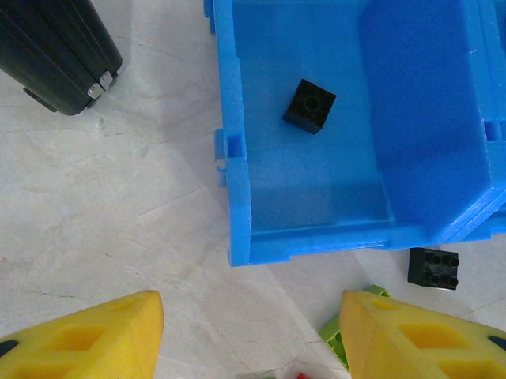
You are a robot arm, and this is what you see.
If someone blew on the black case located at [58, 50] from the side facing the middle of the photo, which way would it drift in the image, left or right? Answer: left
Say someone nudges the black case located at [58, 50] straight away from the middle of the picture. Would it slide right or left? Answer: left
If the gripper is at the image centre, which way, right or left, must it move in the image to get away from the green lego located at [330, 333]? Answer: left
